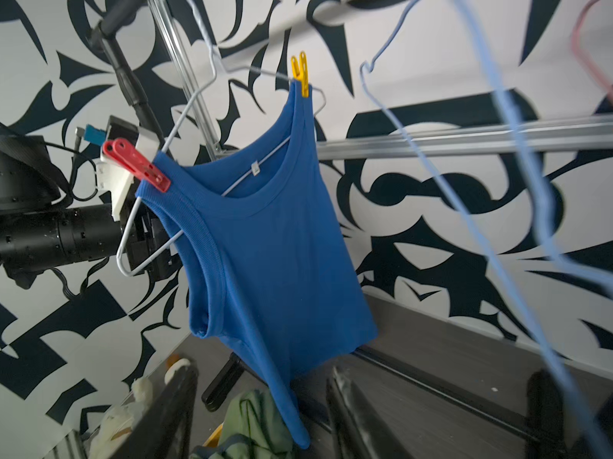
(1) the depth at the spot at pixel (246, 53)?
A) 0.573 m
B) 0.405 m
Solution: A)
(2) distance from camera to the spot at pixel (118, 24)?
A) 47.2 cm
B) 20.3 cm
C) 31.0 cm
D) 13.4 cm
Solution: C)
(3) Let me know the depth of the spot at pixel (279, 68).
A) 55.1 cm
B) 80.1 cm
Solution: A)
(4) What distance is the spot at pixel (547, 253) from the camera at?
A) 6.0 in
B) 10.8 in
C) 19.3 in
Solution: C)
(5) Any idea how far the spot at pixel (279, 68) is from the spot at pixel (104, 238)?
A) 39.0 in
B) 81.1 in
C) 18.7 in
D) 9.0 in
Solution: C)
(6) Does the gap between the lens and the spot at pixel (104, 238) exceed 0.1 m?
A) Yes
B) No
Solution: A)
